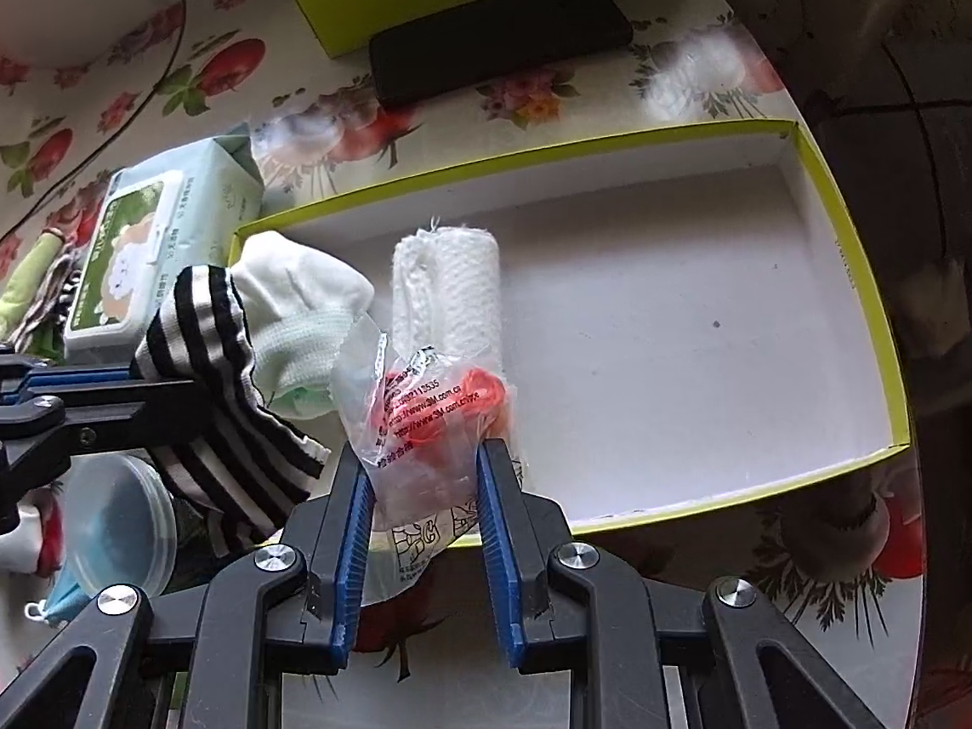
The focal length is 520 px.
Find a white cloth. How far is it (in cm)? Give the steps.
Pixel: (446, 270)
Edge pixels: (393, 301), (500, 301)
Size in pixels = 500 - 393 = 107 px
Actual size ≈ 4.4 cm
Distance from the camera = focal length · actual size / size in pixels = 520 · 4.4 / 107 = 21.4 cm
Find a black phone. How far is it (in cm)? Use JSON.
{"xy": [493, 37], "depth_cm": 28.8}
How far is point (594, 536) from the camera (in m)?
0.18
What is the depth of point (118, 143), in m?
0.39
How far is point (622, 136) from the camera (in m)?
0.21
